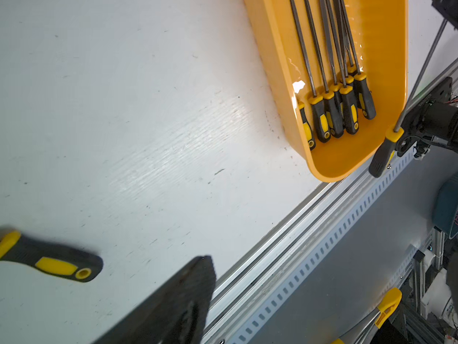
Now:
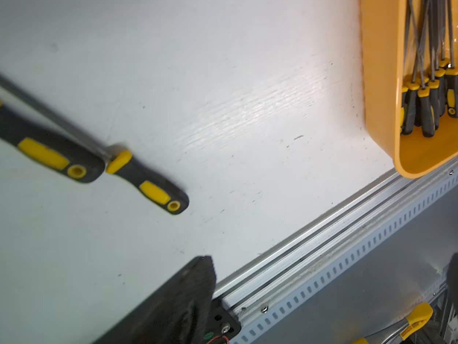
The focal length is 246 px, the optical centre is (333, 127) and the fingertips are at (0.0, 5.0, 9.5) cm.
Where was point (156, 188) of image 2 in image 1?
[57, 261]
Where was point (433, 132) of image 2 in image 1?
[353, 135]
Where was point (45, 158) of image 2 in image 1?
out of view
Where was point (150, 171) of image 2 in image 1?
[47, 245]
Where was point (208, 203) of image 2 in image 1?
[129, 259]
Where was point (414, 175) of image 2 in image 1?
[337, 178]
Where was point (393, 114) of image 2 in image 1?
[298, 130]
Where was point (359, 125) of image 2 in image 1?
[283, 145]
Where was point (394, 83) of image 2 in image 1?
[291, 104]
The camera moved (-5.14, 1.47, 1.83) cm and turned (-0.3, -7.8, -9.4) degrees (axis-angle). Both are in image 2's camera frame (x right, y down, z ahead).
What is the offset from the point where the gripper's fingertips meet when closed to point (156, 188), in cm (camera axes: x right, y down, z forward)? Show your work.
In image 1: (57, 261)
Lens distortion: small
Without the rotation = (57, 261) rotated by (0.3, 7.8, 9.4) degrees = (109, 204)
Shift in x = 109 − 156 = -47 px
Pixels from centre = 109 − 333 = -224 px
Depth = (focal length × move right − pixels from centre × move ahead) ÷ shift = (246 × (-5.14) − (-224) × 1.83) ÷ (-47) = (-1264.44 − (-409.92)) ÷ (-47) = -854.52 ÷ (-47) = 18.2 cm
Right of the camera ≈ -13.1 cm
Down from the camera ≈ 4.2 cm
From the fingertips = (right, down, depth) − fingertips = (-13.1, 4.2, 18.2) − (0.0, 5.0, 9.5) = (-13.1, -0.8, 8.7) cm
Would closing now pinch that exact spot? no
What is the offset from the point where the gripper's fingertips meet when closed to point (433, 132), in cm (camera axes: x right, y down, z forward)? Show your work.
In image 1: (353, 135)
Lens distortion: small
Without the rotation = (353, 135) rotated by (0.3, 7.8, 9.4) degrees = (386, 140)
Shift in x = 386 − 433 = -47 px
Pixels from centre = 386 − 333 = 53 px
Depth = (focal length × move right − pixels from centre × move ahead) ÷ shift = (246 × (-5.14) − 53 × 1.83) ÷ (-47) = (-1264.44 − 96.99) ÷ (-47) = -1361.43 ÷ (-47) = 29.0 cm
Right of the camera = (x − centre x) × depth ÷ focal length = (433 − 333) × 29.0 ÷ 246 = 11.8 cm
Down from the camera = (y − centre y) × depth ÷ focal length = (132 − 127) × 29.0 ÷ 246 = 0.6 cm
From the fingertips = (right, down, depth) − fingertips = (11.8, 0.6, 29.0) − (0.0, 5.0, 9.5) = (11.8, -4.4, 19.5) cm
Would closing now pinch that exact spot? no
